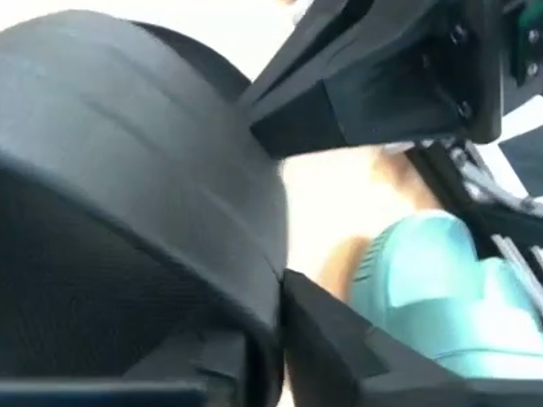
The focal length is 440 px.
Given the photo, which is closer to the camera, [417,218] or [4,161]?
[4,161]

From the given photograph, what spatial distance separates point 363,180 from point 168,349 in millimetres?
229

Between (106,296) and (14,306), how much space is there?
24 mm

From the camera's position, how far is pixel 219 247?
84 millimetres

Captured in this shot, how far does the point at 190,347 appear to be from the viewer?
64mm

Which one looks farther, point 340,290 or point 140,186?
point 340,290

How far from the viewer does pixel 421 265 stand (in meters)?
0.222

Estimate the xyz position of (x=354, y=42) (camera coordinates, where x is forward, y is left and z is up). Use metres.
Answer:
(0.130, -0.024, 0.047)

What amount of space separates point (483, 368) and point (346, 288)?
0.231 feet

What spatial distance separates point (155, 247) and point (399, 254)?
0.172 meters

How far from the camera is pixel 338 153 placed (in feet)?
0.879

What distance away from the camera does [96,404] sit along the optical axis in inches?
1.29

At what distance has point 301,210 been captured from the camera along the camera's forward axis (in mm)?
227

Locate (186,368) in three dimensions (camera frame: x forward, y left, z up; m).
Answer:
(0.059, 0.012, -0.023)

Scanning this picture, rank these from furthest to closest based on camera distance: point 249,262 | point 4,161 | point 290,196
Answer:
point 290,196 > point 249,262 > point 4,161

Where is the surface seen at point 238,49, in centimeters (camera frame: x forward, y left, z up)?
(23.5, 1.8, 8.3)

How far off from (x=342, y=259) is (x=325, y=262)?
13mm

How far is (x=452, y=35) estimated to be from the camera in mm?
132

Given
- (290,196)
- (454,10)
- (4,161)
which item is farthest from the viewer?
(290,196)

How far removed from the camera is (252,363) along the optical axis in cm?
8.0

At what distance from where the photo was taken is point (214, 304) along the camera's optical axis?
0.080 m

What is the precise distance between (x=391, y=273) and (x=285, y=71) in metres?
0.118
